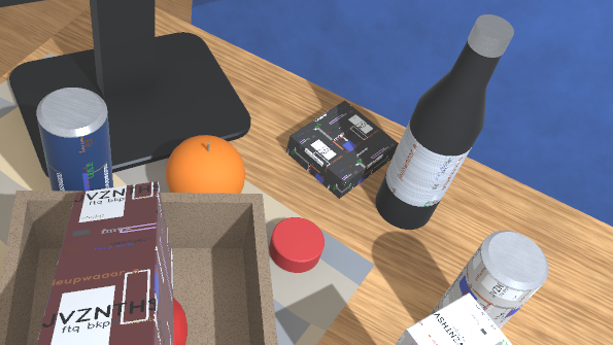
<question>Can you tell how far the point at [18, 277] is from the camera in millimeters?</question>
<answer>482</answer>
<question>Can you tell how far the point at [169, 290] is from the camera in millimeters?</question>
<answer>473</answer>
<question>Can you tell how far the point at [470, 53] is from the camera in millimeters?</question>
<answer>519</answer>
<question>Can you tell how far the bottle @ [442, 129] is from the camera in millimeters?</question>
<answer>559</answer>
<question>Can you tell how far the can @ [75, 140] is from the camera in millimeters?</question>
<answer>500</answer>
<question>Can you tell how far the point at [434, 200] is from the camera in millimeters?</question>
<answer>632</answer>
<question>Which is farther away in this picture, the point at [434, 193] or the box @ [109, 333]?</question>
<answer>point at [434, 193]</answer>
